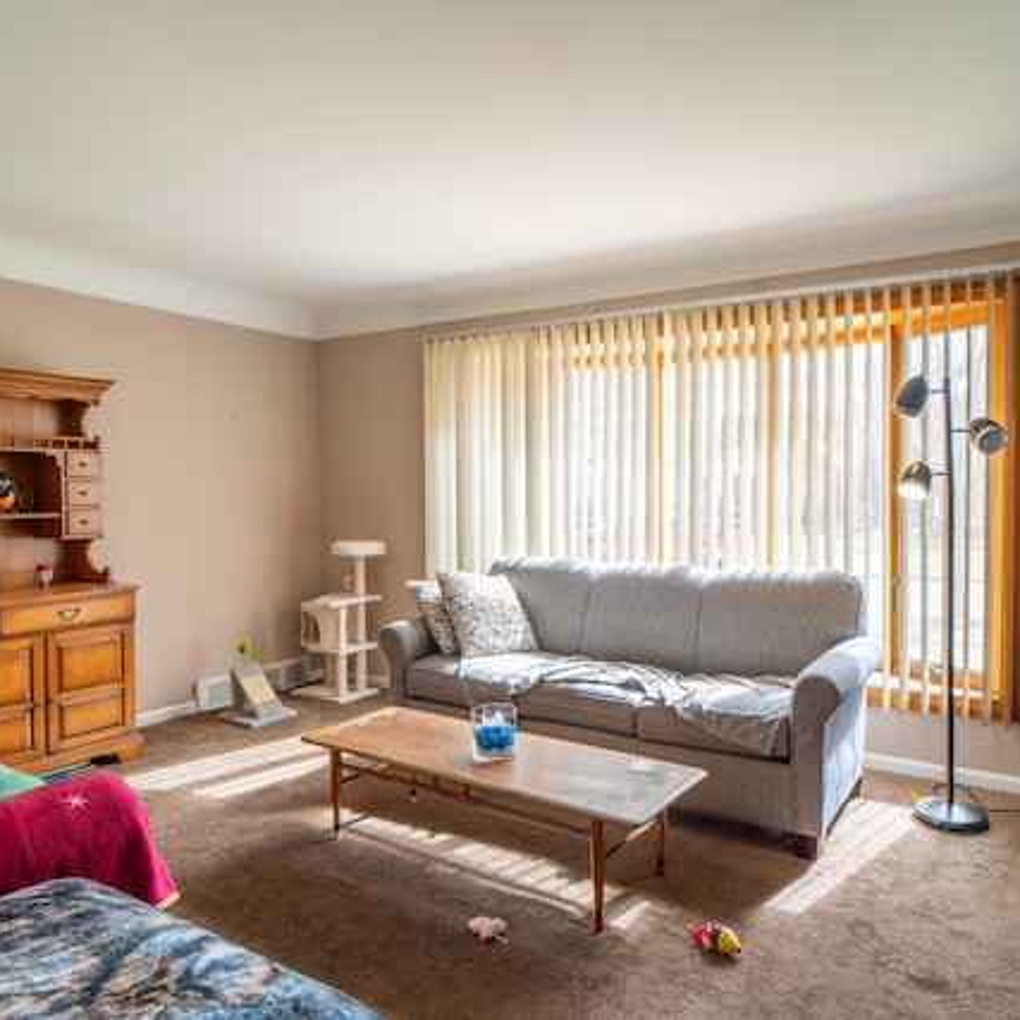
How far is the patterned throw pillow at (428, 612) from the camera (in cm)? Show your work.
Opposite edges: (418, 579), (455, 656)
Actual size ≈ 41.9 cm
Apparent size = √((455 - 418)² + (656 - 579)²) = 85 px
Focal length ≈ 810 px
Distance from the camera = focal length × actual size / apparent size = 810 × 41.9 / 85 = 399.3 cm
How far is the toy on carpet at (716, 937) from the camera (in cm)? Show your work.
Opposite edges: (689, 933), (742, 946)
Actual size ≈ 15.4 cm
Apparent size = √((742 - 689)² + (946 - 933)²) = 55 px
Distance from the camera = focal length × actual size / apparent size = 810 × 15.4 / 55 = 226.8 cm
